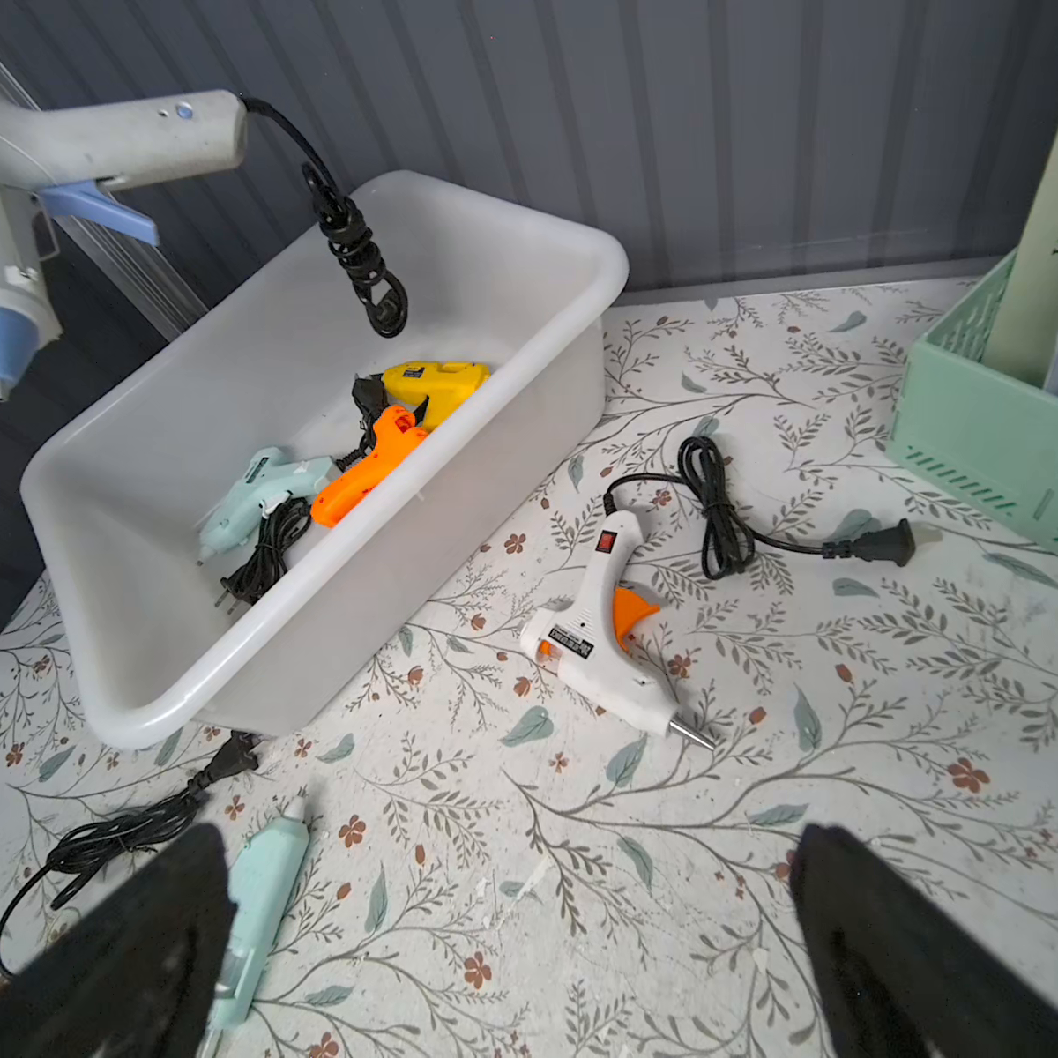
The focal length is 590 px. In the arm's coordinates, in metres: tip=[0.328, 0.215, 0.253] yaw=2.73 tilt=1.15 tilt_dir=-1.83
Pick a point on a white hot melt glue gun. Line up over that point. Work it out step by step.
White hot melt glue gun: pixel (574, 637)
Going straight down, the gripper lands at: (690, 965)
Offset right in the picture: about -0.041 m
Offset up in the picture: about 0.151 m
Picture right, in the arm's axes = (cos(yaw), sin(yaw)) = (cos(2.73), sin(2.73)) = (-0.916, 0.400)
Picture up, in the arm's axes = (-sin(yaw), cos(yaw)) = (-0.400, -0.916)
Move = offset right * picture right + offset up * picture up = -0.041 * (-0.916, 0.400) + 0.151 * (-0.400, -0.916) = (-0.023, -0.155) m
New position = tip + move = (0.328, 0.215) + (-0.023, -0.155) = (0.305, 0.060) m
Length of the move = sqrt((-0.023)^2 + (-0.155)^2) = 0.157 m
Already lined up (within 0.02 m)? 0.157 >= 0.02, so no
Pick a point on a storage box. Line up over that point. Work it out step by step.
Storage box: pixel (515, 277)
Going straight down, the gripper lands at: (690, 965)
Offset right in the picture: about -0.056 m
Offset up in the picture: about 0.409 m
Picture right, in the arm's axes = (cos(yaw), sin(yaw)) = (cos(2.73), sin(2.73)) = (-0.916, 0.400)
Picture up, in the arm's axes = (-sin(yaw), cos(yaw)) = (-0.400, -0.916)
Move = offset right * picture right + offset up * picture up = -0.056 * (-0.916, 0.400) + 0.409 * (-0.400, -0.916) = (-0.112, -0.397) m
New position = tip + move = (0.328, 0.215) + (-0.112, -0.397) = (0.216, -0.182) m
Length of the move = sqrt((-0.112)^2 + (-0.397)^2) = 0.412 m
Already lined up (within 0.02 m)? 0.412 >= 0.02, so no
